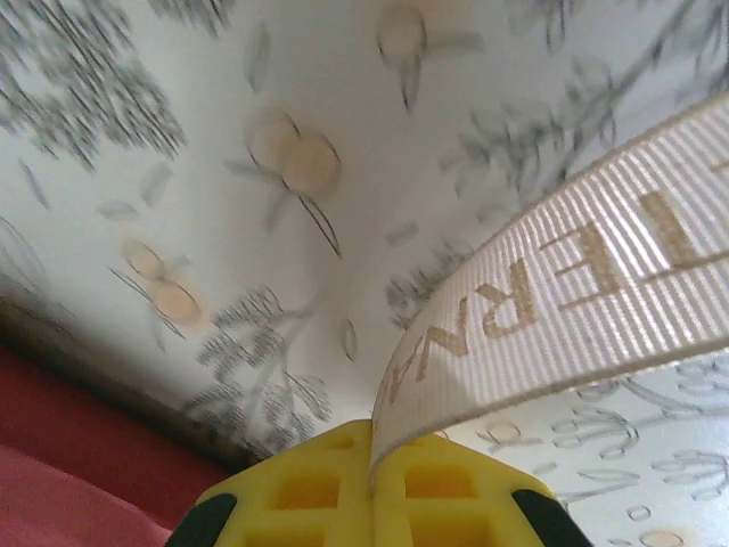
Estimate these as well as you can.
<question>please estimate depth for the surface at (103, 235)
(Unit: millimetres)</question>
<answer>The depth is 87 millimetres.</answer>
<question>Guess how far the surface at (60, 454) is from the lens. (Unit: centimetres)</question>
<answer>11 centimetres from the camera.</answer>
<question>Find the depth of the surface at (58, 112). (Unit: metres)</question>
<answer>Approximately 0.07 metres.</answer>
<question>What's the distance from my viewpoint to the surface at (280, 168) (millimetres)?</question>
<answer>It's about 69 millimetres away.</answer>
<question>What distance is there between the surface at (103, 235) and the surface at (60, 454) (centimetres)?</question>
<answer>That's roughly 6 centimetres.</answer>
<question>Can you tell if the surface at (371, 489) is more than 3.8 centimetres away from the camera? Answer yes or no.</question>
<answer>Yes</answer>
